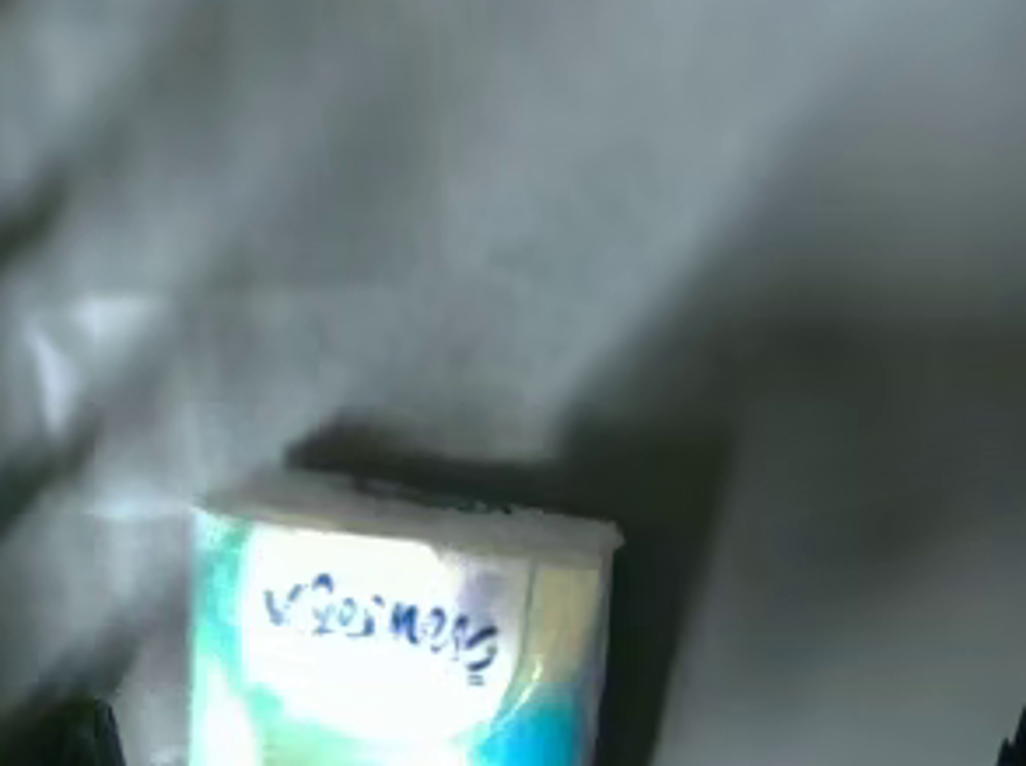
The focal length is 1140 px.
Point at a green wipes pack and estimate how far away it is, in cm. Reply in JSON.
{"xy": [397, 610], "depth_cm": 14.0}
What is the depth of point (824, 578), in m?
0.161
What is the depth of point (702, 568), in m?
0.162
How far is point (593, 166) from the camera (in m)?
0.155
